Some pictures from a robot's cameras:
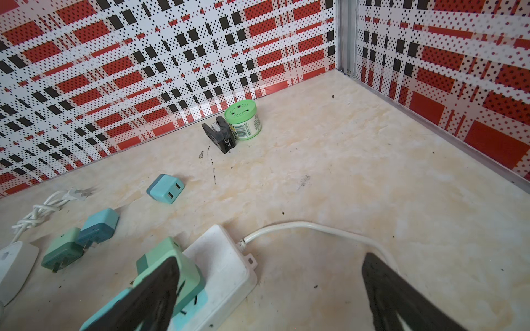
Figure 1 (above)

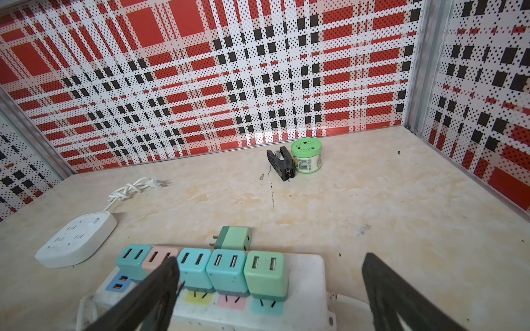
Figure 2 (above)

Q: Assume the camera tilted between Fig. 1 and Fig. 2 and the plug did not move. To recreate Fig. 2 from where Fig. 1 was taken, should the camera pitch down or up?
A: up
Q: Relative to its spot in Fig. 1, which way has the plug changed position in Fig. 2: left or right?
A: right
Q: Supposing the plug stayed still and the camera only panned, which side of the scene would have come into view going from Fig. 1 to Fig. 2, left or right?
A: left
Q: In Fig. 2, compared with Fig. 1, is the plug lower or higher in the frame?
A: lower
